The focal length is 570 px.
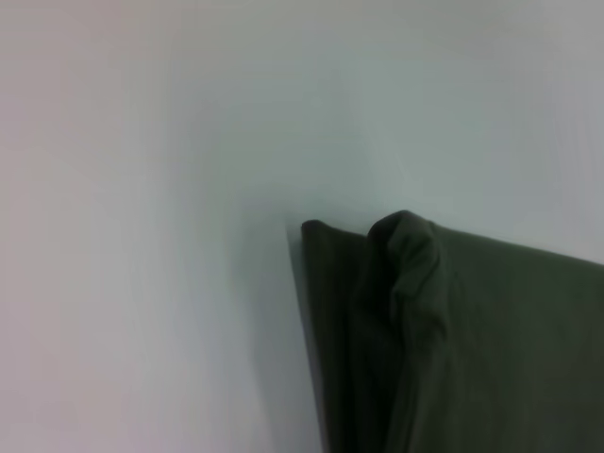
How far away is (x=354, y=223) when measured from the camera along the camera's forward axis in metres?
0.275

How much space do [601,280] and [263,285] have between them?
0.238m

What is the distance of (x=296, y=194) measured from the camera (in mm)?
264

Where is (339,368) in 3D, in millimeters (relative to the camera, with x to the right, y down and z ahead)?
(17, 55, 227)

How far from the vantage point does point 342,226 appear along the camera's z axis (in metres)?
0.269

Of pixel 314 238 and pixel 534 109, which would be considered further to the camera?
pixel 534 109

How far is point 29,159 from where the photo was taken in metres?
0.205

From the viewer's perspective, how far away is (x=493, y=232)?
332 mm

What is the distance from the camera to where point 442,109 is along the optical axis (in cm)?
36.1

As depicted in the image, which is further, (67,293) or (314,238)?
(314,238)

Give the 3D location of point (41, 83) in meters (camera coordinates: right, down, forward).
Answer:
(-0.096, -0.056, 0.220)

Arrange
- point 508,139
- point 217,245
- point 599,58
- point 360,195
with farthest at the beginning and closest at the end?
point 599,58, point 508,139, point 360,195, point 217,245

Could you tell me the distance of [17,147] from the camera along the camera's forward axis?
0.671 feet

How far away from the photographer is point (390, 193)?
0.299m

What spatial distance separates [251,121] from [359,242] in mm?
76

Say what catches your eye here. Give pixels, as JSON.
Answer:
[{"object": "shirt", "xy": [453, 349]}]

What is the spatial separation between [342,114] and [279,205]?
3.09 inches

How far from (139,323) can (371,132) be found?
0.562 feet
